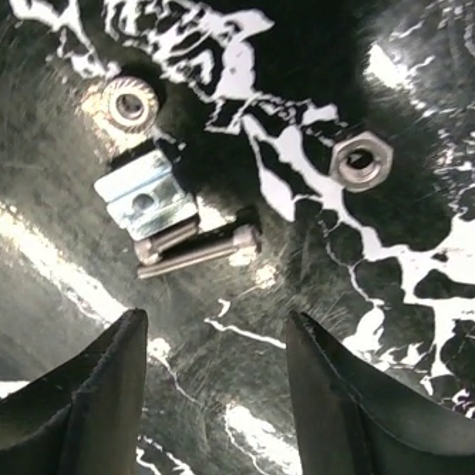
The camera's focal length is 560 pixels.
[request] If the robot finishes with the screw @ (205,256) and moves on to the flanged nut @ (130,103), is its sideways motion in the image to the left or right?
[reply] left
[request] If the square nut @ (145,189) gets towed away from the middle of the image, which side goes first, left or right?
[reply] left
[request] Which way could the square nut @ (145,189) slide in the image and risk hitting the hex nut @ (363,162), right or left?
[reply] right
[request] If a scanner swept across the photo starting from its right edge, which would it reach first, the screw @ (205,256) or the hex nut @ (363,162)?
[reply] the hex nut
